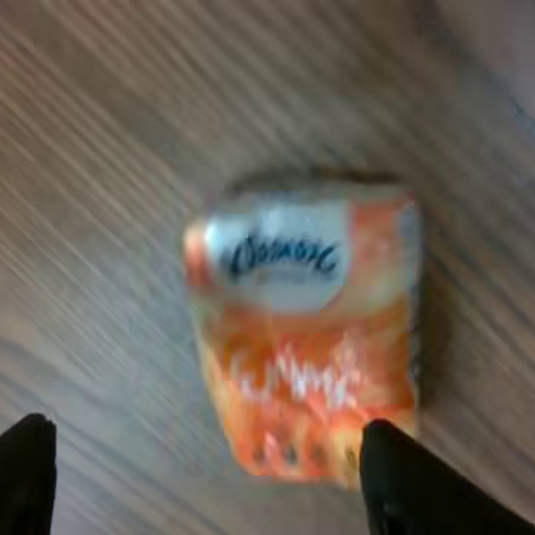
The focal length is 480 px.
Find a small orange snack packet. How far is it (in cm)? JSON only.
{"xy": [306, 342], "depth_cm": 11.5}
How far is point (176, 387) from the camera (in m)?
0.162
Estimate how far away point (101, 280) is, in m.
0.157
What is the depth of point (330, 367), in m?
0.116
